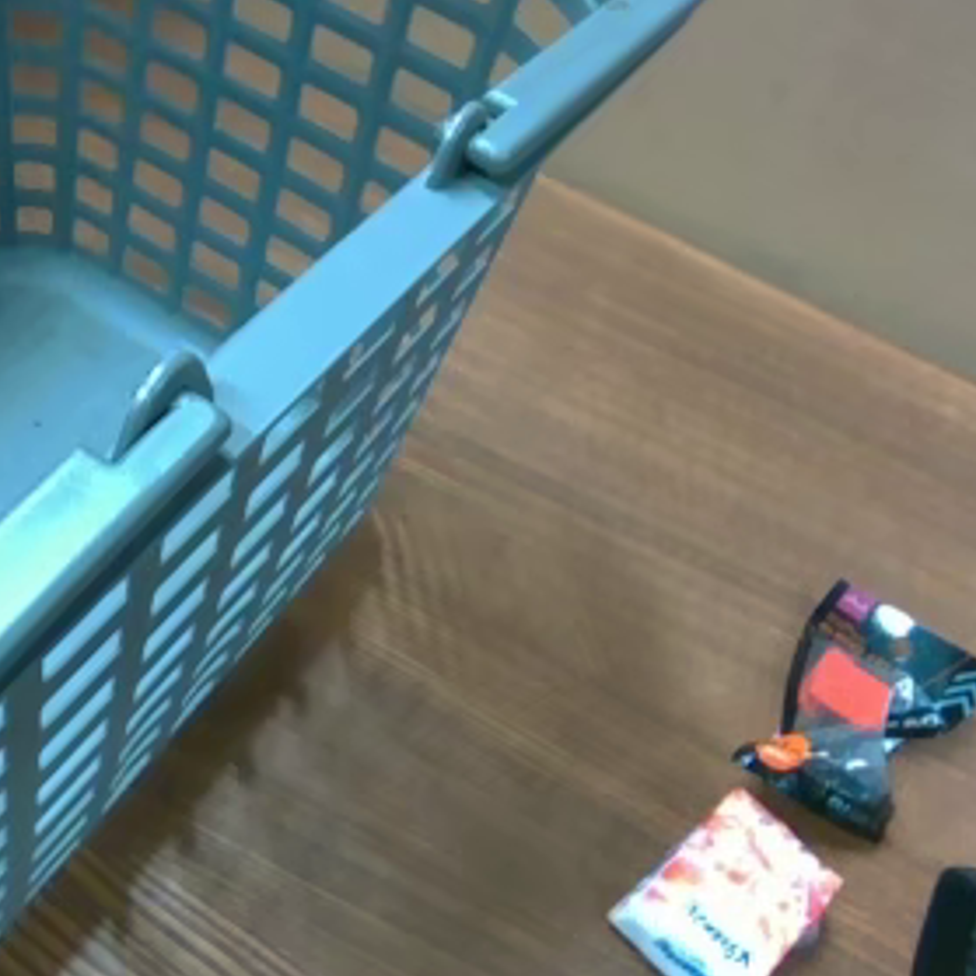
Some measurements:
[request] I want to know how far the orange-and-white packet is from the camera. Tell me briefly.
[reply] About 40.9 centimeters.
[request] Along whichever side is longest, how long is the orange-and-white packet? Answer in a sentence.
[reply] I'd guess 7.2 centimeters.
